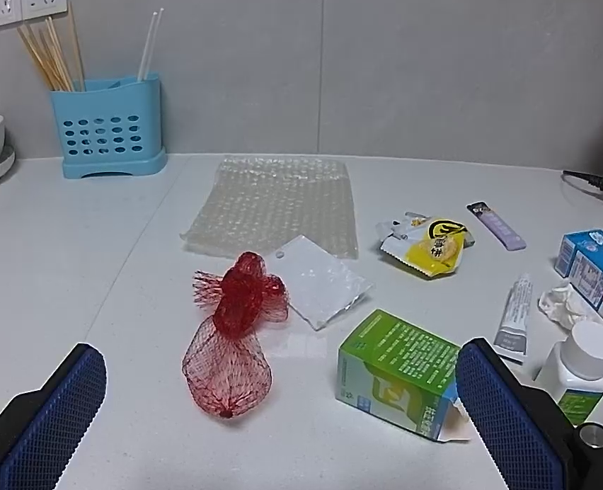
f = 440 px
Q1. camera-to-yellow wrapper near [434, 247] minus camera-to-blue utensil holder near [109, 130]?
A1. Just about -0.136 metres.

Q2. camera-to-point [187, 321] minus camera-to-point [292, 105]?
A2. Just about -0.281 metres.

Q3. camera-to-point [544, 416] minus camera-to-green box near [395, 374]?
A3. Just about -0.158 metres.

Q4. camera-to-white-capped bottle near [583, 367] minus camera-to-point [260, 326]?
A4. Just about -0.113 metres.

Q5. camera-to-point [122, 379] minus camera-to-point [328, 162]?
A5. Just about -0.331 metres.

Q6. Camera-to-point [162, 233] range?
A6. That's 0.444 metres.

